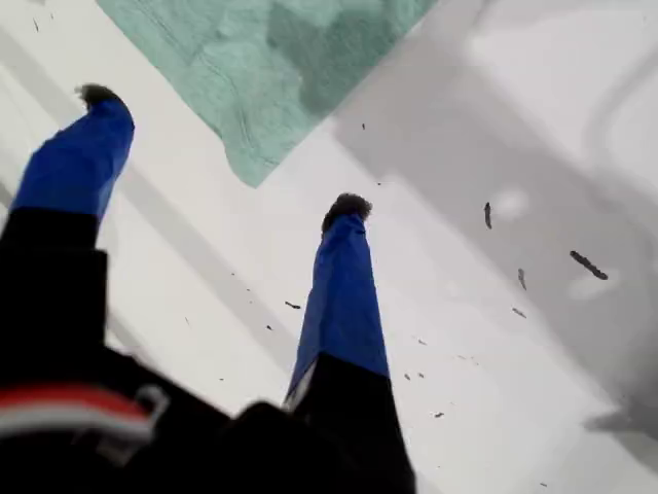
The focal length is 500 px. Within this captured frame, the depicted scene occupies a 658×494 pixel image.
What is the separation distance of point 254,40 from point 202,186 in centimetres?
9.7

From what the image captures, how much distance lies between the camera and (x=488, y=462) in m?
0.254

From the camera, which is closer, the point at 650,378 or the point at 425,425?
the point at 650,378

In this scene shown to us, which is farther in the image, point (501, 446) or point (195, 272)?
point (195, 272)

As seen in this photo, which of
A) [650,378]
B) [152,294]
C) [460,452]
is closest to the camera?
[650,378]

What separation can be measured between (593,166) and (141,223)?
26.9 cm

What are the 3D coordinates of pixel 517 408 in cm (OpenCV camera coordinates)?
(8.7, 7.3, 23.0)

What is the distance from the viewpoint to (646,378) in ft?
0.634

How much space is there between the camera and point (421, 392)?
0.844 feet

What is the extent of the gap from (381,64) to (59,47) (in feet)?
0.761

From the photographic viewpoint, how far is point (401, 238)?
0.222 m

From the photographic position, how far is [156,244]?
33.7cm

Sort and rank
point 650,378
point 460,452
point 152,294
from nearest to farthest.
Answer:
point 650,378, point 460,452, point 152,294

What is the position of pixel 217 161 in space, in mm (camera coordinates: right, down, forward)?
(-59, -47, 274)

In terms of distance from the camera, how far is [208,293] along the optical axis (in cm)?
33.4

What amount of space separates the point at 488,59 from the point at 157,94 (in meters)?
0.182

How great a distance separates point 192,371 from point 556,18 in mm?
334

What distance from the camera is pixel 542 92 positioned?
16.7cm

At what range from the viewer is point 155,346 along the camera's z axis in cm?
40.4

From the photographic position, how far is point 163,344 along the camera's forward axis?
0.396 meters

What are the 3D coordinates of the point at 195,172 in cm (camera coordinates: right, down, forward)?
(-7.4, -4.3, 28.7)

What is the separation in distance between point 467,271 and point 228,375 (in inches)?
8.44

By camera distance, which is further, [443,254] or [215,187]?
[215,187]
